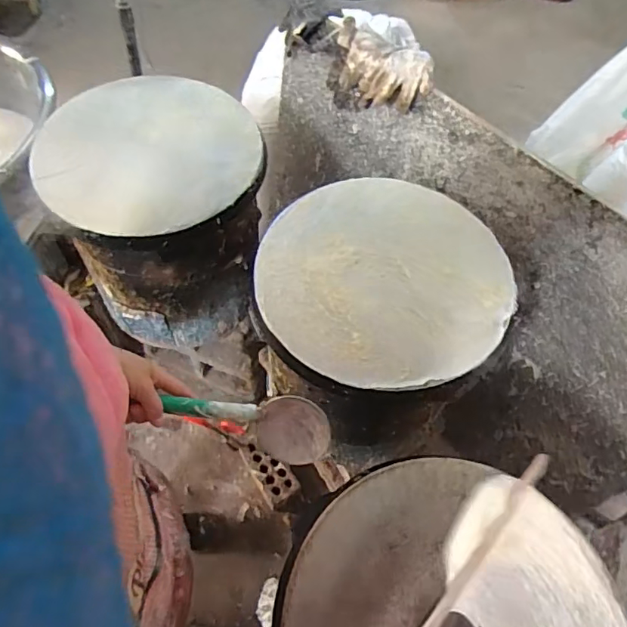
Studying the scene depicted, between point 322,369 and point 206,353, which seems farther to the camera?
point 206,353

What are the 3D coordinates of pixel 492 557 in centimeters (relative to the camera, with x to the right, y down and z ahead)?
(20.3, 27.7, 59.9)

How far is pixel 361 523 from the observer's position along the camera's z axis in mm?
613

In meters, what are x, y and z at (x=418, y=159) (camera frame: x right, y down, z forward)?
(0.219, -0.324, 1.109)

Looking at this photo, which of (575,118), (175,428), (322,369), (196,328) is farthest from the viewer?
(575,118)

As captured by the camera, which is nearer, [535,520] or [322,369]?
[535,520]

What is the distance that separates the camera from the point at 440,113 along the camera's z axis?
100.3cm

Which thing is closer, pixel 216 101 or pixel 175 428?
pixel 216 101

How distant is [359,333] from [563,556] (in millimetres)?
363

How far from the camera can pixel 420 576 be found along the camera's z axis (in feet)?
1.940

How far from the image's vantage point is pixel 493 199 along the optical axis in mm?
1006

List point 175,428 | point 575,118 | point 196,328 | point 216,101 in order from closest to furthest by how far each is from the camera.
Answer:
point 216,101, point 196,328, point 175,428, point 575,118

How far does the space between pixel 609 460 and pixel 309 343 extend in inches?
31.92

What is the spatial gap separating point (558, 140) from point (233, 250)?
4.677ft

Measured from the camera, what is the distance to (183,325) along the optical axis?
1104mm

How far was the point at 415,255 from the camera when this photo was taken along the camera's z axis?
81.3 centimetres

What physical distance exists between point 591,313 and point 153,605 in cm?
86.0

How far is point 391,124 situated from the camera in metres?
1.108

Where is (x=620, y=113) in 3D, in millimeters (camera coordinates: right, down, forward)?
(988, -643, 1703)

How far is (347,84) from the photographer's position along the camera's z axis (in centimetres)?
111.2

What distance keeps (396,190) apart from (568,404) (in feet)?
2.065

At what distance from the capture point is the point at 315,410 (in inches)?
26.44

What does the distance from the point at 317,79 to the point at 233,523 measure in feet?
3.747
